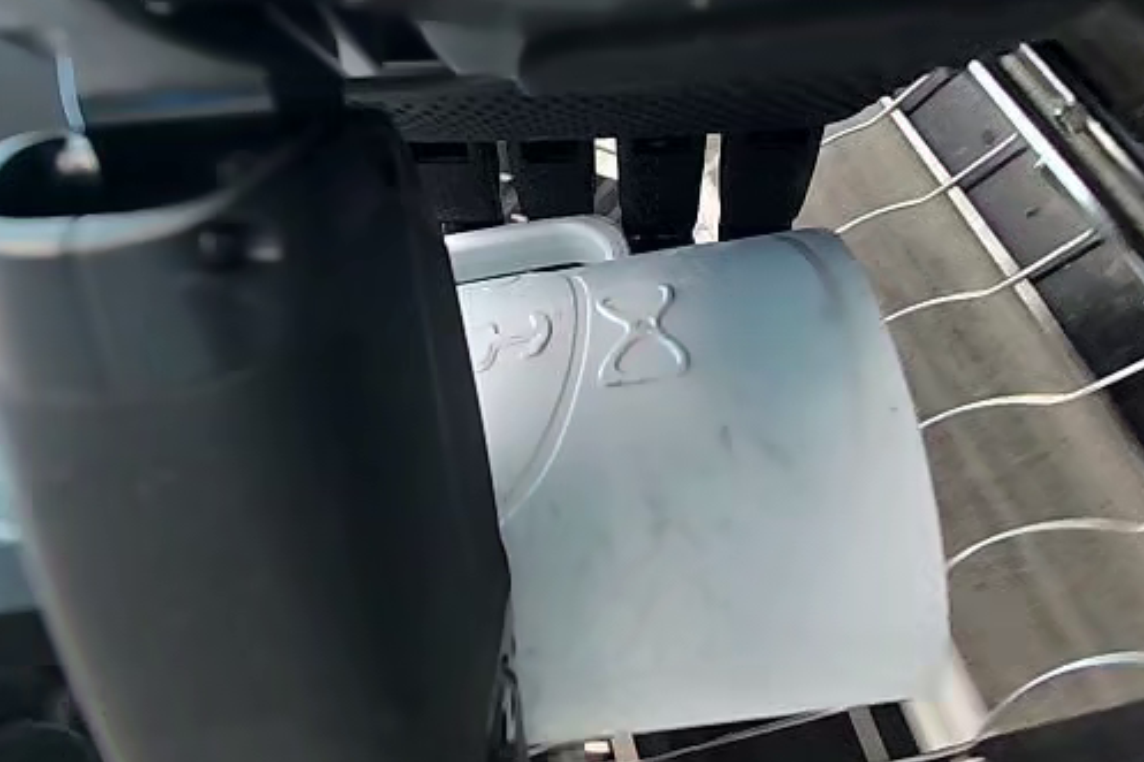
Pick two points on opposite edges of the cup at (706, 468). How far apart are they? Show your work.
True span ≈ 6.3 cm
Edge pixels: (672, 250), (747, 719)
Span in the image = √((747 - 672)² + (719 - 250)²) = 475 px
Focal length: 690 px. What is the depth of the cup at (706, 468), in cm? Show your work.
Distance = focal length · true span / span in the image = 690 · 6.3 / 475 = 9.2 cm
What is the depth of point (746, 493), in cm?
8.6
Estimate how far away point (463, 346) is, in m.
0.07
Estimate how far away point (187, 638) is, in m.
0.05
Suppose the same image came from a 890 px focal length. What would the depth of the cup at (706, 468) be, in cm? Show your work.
Distance = focal length · true span / span in the image = 890 · 6.3 / 475 = 11.8 cm
